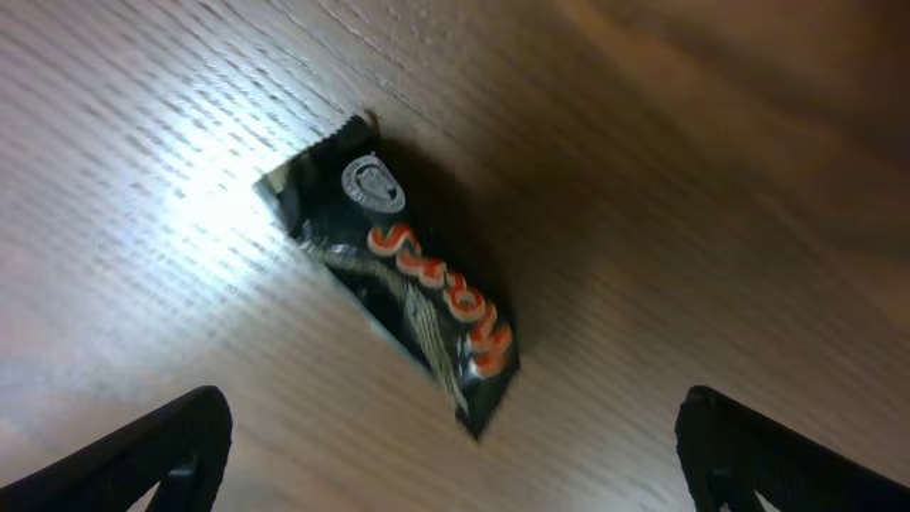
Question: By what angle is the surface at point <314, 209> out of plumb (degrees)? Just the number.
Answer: 58

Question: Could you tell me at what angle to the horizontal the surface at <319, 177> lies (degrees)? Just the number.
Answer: 53

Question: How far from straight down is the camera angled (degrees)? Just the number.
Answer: 24

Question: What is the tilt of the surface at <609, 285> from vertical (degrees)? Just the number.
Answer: 90

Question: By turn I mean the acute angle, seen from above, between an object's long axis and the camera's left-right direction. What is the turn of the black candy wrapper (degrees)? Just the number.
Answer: 51

